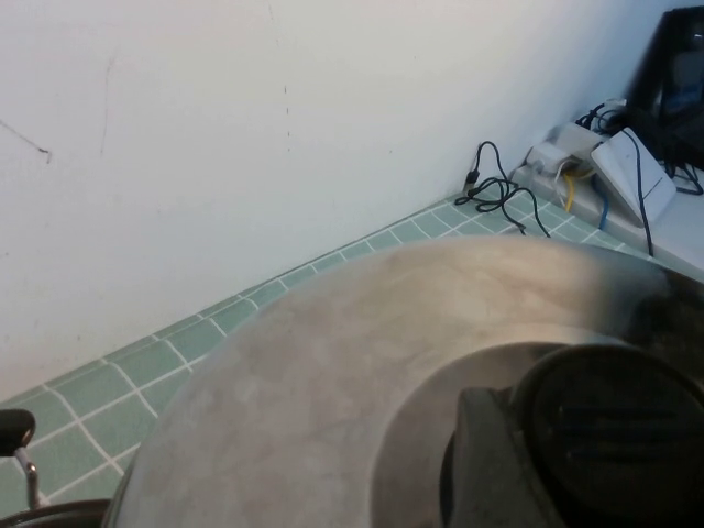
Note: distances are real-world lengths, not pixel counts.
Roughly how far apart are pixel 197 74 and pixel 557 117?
2.375ft

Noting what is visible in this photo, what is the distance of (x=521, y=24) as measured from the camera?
2.511 feet

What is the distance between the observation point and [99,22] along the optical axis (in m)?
0.373

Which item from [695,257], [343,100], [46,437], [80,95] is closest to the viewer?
[80,95]

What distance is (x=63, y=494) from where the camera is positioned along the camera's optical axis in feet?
1.485

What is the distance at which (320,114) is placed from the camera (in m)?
0.576

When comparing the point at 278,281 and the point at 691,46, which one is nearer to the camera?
the point at 278,281

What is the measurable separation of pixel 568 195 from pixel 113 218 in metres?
0.833

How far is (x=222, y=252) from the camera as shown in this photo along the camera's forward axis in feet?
1.913

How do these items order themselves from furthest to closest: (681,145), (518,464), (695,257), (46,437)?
(681,145), (695,257), (46,437), (518,464)

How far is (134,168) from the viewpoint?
17.78 inches

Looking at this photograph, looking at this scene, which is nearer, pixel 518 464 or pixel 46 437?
pixel 518 464

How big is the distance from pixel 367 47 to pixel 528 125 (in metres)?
0.459

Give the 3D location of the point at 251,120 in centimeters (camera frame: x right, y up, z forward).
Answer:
(-7.4, 11.7, 51.3)

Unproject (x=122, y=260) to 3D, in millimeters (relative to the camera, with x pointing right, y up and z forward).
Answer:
(-166, 9, 491)

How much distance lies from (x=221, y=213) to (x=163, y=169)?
86mm

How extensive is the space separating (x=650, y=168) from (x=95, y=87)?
0.987m

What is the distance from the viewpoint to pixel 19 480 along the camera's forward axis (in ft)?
1.496

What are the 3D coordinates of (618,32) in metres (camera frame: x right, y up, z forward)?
(0.406, 0.360, 1.004)

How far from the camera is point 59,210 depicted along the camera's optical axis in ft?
1.397

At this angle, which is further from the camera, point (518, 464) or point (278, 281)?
point (278, 281)

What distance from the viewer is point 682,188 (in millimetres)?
1241

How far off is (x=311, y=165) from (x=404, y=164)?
0.568 feet
